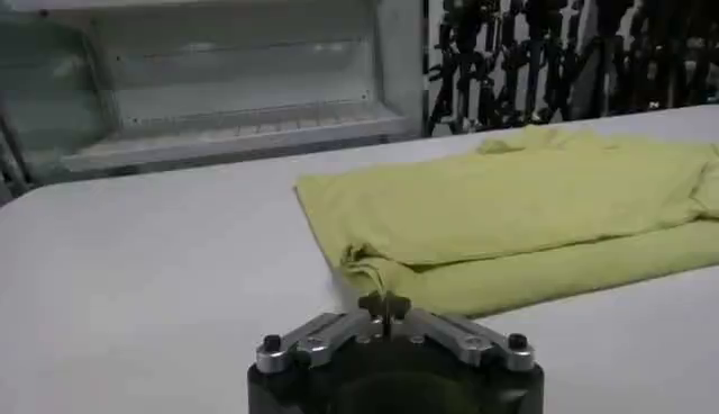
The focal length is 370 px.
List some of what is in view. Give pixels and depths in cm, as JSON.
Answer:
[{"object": "shirt", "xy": [527, 207], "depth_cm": 36.6}]

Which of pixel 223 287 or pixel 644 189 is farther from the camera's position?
pixel 644 189

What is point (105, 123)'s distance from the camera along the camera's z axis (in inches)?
47.52

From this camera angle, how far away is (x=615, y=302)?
24.4 cm

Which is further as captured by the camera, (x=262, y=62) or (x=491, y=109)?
(x=262, y=62)

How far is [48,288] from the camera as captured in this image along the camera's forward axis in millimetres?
304

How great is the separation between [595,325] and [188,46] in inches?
53.02

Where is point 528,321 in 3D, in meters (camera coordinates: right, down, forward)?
(0.107, 0.070, 0.236)

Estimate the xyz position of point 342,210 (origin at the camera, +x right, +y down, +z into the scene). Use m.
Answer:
(-0.019, -0.001, 0.381)

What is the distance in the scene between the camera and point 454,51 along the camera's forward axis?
1199 mm

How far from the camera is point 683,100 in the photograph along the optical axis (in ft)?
4.25

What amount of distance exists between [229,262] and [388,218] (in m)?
0.15

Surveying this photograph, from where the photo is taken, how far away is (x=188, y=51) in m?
1.21

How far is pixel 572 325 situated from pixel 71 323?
33.8 cm

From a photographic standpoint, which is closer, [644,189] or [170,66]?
[644,189]

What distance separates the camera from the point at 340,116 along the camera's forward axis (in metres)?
1.15

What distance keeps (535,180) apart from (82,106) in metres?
1.27

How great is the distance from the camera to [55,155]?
0.92 metres
